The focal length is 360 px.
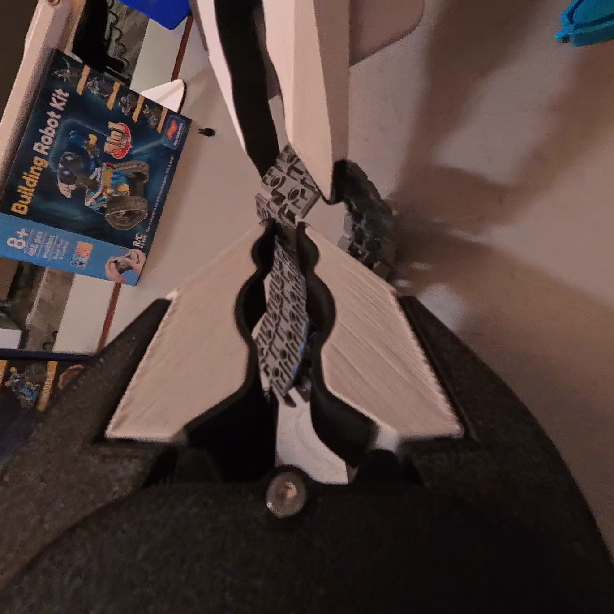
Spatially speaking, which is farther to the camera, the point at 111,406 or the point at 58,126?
the point at 58,126

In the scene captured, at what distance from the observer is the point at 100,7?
1.807 meters

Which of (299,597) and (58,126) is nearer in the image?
(299,597)

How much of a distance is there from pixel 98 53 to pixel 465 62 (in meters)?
2.528

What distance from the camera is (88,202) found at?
32.0cm

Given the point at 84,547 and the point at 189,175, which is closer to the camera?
the point at 84,547

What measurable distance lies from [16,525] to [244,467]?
16.0 centimetres

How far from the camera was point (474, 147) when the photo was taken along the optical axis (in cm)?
16.0

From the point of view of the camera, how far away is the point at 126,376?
0.074 meters

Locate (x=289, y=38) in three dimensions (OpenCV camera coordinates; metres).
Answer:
(-0.005, -0.074, 0.090)

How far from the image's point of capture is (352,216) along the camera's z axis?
13.8cm

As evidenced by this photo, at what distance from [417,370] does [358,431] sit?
0.018 meters

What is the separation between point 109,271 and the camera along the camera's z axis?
0.347 meters

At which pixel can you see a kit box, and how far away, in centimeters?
(80,175), 31.1 centimeters

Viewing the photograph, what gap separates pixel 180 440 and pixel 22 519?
2.3cm

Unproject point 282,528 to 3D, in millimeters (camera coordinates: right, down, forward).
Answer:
(-4, 30, 54)

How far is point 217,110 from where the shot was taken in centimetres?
32.1

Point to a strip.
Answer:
(369,222)

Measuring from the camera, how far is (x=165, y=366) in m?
0.077
